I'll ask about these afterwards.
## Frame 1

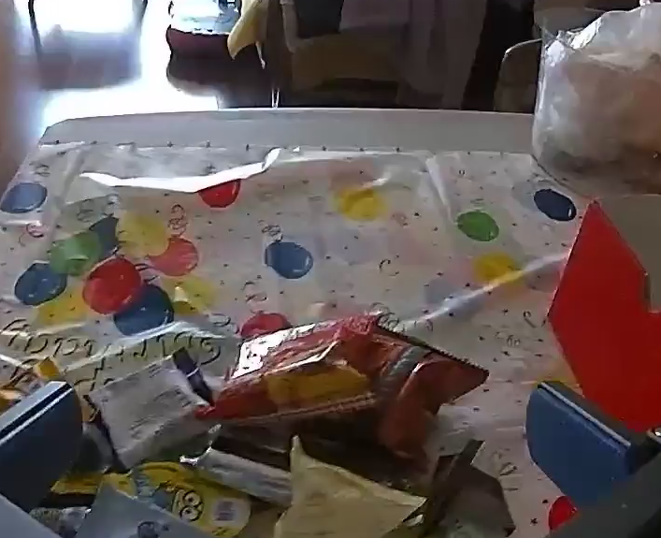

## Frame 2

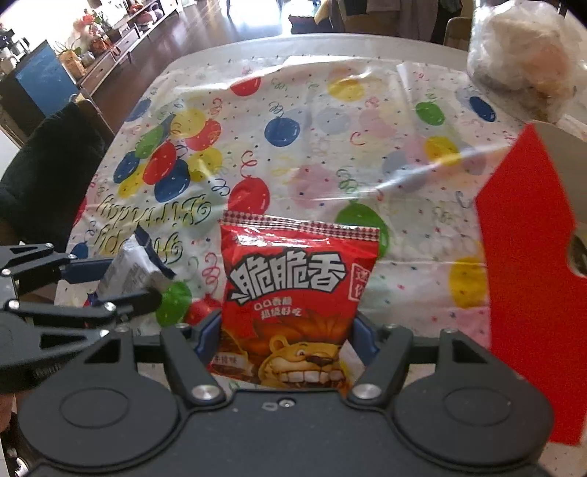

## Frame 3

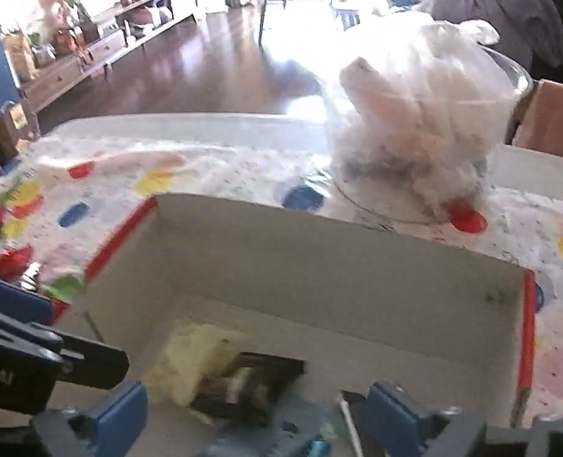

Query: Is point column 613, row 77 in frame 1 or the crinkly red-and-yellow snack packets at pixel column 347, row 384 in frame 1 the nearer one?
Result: The crinkly red-and-yellow snack packets at pixel column 347, row 384 in frame 1
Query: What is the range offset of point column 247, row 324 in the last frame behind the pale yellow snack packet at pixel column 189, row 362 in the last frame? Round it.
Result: Approximately 8 cm
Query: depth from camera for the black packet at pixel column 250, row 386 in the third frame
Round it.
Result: Approximately 28 cm
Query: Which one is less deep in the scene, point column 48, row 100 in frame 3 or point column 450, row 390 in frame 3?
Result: Point column 450, row 390 in frame 3
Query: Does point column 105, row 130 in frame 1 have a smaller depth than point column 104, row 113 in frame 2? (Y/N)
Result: Y
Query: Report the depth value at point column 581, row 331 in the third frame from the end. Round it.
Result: Approximately 47 cm
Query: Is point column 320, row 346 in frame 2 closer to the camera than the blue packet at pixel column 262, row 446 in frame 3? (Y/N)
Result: Y
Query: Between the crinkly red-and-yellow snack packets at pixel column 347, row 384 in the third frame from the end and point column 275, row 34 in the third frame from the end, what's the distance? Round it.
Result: Approximately 196 cm
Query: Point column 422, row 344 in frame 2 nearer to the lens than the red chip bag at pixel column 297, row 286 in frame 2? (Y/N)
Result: Y
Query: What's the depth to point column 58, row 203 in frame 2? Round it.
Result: Approximately 39 cm
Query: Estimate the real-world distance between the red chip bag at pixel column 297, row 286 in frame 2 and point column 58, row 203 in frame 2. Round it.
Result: Approximately 54 cm
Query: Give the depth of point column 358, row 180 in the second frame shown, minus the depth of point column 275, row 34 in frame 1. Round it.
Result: -190 cm
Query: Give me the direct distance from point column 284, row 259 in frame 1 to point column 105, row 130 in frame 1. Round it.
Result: Approximately 27 cm
